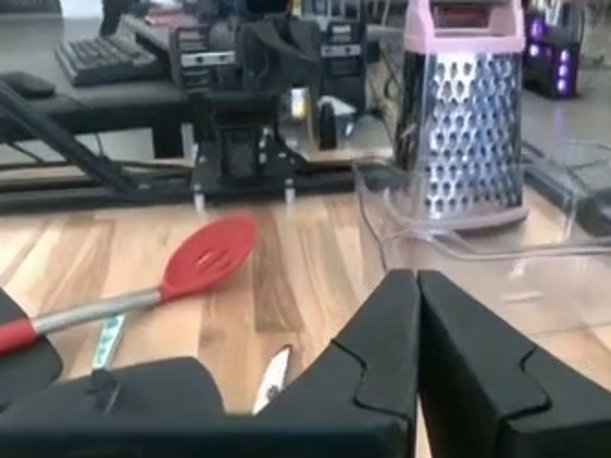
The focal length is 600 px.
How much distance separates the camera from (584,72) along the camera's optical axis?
4609mm

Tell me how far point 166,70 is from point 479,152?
70.7cm

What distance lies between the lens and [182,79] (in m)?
0.506

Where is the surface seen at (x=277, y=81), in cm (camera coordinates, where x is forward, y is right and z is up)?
(50.1, -2.3, 12.5)

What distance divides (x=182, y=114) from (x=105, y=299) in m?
0.587

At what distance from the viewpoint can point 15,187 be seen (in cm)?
75.1

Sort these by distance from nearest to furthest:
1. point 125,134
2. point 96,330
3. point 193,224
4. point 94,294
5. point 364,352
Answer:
point 364,352
point 96,330
point 94,294
point 193,224
point 125,134

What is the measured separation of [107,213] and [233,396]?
14.75 inches

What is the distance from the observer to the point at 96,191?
72.4 cm

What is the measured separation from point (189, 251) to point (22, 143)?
395mm

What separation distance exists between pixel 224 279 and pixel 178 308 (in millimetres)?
57

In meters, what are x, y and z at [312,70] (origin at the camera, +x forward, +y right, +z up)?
(0.479, 0.006, 0.130)

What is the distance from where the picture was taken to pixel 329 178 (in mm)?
749

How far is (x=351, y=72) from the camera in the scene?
56.8 cm

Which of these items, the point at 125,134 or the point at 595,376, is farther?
the point at 125,134

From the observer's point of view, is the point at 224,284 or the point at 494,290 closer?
the point at 494,290

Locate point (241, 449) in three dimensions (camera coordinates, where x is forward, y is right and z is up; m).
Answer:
(0.035, -0.004, -0.013)

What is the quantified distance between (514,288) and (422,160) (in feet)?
0.542

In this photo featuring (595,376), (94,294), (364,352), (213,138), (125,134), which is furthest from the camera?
(125,134)

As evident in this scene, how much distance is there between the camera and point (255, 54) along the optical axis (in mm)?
505

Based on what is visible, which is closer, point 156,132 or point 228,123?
point 228,123

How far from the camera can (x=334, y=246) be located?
61.0 centimetres

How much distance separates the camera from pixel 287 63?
0.488 meters
